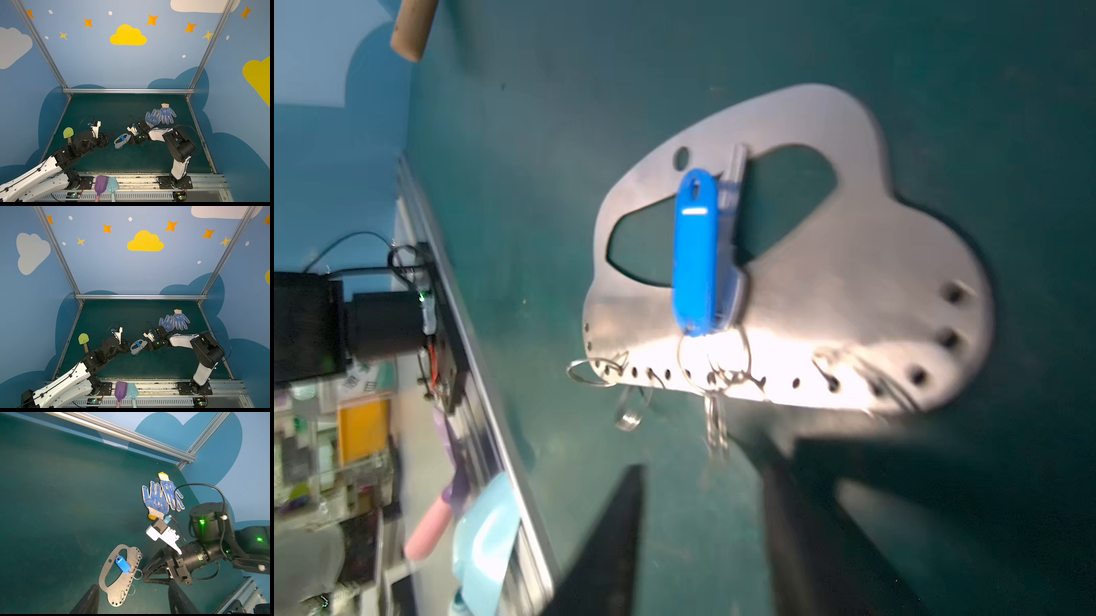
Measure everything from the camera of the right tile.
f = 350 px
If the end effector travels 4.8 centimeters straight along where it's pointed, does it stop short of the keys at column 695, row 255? No.
